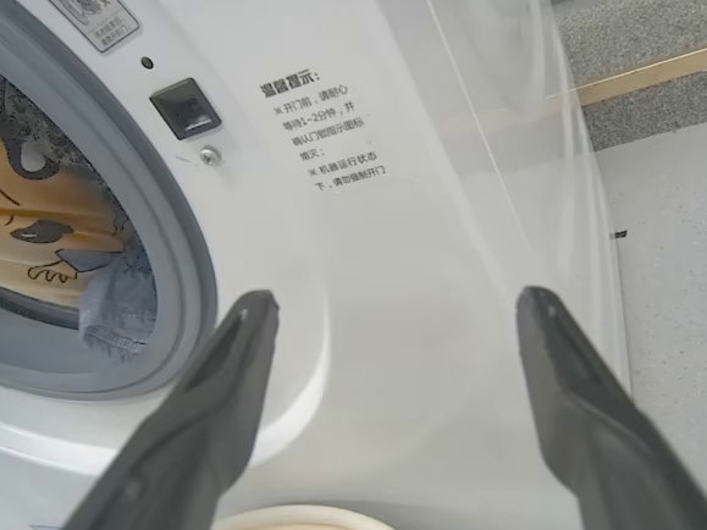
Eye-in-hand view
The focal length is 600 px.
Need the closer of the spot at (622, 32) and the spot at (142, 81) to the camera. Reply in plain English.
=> The spot at (142, 81), it seems.
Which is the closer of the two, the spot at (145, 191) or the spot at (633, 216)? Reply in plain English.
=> The spot at (145, 191), I think.
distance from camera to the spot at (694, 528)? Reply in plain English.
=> Estimated at 63 mm.
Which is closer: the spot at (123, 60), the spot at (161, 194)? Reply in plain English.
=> I'd say the spot at (123, 60).
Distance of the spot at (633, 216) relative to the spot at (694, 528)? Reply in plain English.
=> Just about 858 mm.
